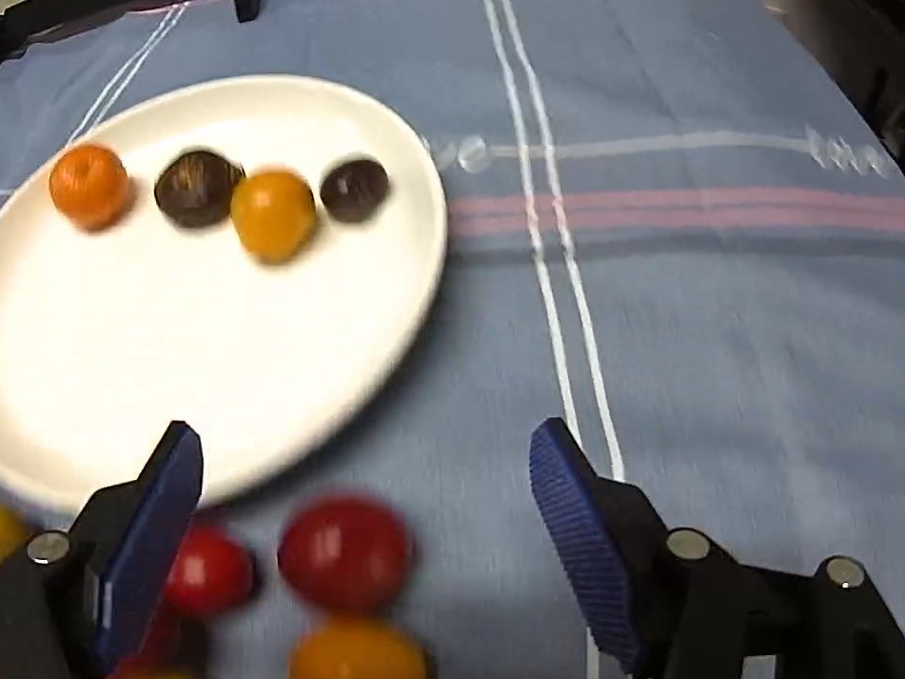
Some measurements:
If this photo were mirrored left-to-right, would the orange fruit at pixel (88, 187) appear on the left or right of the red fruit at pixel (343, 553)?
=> Right.
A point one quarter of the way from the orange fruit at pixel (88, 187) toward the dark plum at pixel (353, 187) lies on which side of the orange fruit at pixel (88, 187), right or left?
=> Right.
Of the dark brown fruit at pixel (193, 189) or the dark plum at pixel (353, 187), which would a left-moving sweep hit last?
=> The dark brown fruit.
